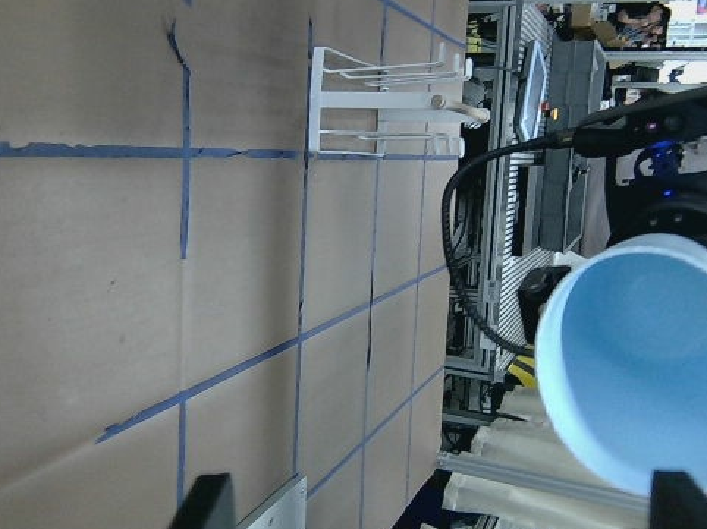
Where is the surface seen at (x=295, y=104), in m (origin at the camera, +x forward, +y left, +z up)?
(0.820, 0.070, 0.194)

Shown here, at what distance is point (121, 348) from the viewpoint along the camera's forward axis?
60.2 cm

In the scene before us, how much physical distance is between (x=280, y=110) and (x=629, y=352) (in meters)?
0.588

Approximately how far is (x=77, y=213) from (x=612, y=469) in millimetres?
439

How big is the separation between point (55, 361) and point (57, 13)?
25.9cm

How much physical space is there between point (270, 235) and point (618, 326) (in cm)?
56.2

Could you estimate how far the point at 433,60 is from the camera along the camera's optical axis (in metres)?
1.263

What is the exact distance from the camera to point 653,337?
0.283 metres

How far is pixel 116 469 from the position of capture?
2.019 ft

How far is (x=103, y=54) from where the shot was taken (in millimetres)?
541

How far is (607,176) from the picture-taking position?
0.370 m

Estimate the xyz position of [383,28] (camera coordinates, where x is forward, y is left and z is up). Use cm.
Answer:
(103.5, -4.6, 36.6)

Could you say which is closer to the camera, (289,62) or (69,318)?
(69,318)

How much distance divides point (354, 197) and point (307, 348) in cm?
23.7

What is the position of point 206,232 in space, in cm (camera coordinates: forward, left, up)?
(69.1, 14.8, 3.3)

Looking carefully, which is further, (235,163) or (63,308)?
(235,163)

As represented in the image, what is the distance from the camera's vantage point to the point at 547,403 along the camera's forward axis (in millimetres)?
247

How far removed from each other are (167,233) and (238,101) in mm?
169

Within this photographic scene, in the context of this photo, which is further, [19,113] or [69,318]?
[69,318]

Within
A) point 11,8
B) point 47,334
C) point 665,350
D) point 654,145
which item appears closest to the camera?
point 665,350

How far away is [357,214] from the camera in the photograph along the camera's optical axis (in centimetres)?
102.1

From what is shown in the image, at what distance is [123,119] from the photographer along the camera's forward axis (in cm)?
57.1

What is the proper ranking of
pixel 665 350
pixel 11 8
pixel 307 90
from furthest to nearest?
pixel 307 90 > pixel 11 8 > pixel 665 350
